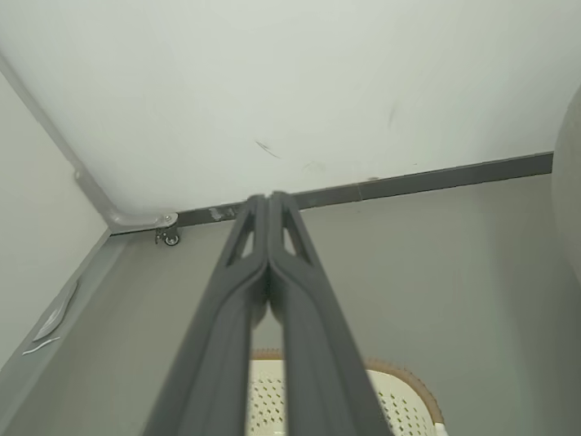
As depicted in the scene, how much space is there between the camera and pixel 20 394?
0.772 meters

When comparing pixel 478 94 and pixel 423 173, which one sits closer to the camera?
pixel 478 94

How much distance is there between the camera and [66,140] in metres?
0.901

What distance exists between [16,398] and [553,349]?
91.9 centimetres

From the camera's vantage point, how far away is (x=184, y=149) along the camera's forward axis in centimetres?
86.6

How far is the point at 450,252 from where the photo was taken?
0.711 m

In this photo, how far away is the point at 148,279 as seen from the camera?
0.927 metres

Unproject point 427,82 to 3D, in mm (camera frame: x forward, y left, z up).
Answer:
(683, -226, 224)

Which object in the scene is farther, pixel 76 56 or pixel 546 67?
pixel 76 56

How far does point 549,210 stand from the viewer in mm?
707

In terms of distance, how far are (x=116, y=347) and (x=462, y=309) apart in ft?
2.093

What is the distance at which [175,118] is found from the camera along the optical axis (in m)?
0.815

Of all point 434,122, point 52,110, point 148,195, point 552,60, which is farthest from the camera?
point 148,195

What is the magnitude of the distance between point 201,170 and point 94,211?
311mm

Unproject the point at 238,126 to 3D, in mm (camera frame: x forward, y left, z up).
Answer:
(804, 104, 184)

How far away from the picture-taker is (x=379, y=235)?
790mm

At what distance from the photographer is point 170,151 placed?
875mm

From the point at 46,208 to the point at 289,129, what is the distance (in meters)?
0.561

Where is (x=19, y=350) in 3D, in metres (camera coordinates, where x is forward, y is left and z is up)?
(0.758, 0.532, -0.264)

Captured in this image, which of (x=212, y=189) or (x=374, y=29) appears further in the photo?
(x=212, y=189)

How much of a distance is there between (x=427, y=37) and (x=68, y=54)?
668 mm

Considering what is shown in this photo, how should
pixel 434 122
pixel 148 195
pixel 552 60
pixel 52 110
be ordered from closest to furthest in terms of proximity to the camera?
pixel 552 60, pixel 434 122, pixel 52 110, pixel 148 195

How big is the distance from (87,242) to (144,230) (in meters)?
0.140
